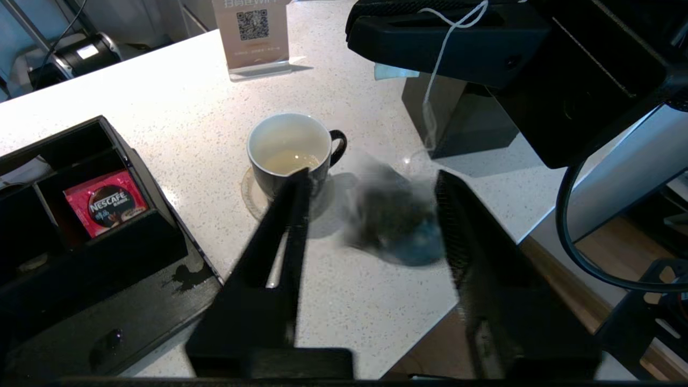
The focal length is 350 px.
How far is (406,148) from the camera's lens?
0.514 meters

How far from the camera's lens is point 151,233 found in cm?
36.9

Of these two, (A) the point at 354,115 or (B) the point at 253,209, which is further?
(A) the point at 354,115

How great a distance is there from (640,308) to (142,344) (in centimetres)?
60.8

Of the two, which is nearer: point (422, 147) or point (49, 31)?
point (422, 147)

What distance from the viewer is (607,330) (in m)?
0.456

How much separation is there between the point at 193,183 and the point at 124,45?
1.417 meters

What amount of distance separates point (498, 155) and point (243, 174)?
37.0 cm

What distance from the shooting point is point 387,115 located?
544mm

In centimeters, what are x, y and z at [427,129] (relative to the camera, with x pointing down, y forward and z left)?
(-9.1, 49.4, -11.3)

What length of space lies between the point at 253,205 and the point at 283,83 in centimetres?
22.6

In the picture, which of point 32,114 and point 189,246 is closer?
point 189,246

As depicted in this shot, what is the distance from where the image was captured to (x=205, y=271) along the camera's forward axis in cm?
39.2

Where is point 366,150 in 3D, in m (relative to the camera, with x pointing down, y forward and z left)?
(-0.062, 0.507, -0.028)

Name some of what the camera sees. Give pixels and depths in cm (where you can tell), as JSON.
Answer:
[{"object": "white string", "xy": [437, 64]}, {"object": "tea bag", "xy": [392, 225]}, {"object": "black cup", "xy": [289, 144], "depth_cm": 40.5}]

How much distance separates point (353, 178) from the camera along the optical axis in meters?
0.480

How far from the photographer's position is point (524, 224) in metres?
0.463

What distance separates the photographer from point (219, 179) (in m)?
0.462
